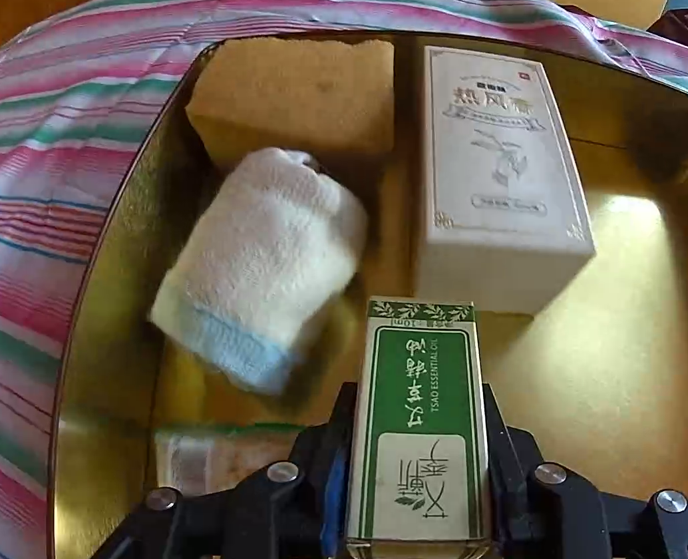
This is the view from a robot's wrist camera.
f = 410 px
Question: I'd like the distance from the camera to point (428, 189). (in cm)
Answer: Around 11.0 cm

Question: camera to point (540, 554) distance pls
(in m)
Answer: Around 0.060 m

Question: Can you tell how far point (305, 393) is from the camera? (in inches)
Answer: Around 5.4 in

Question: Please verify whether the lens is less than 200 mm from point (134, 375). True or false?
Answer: True

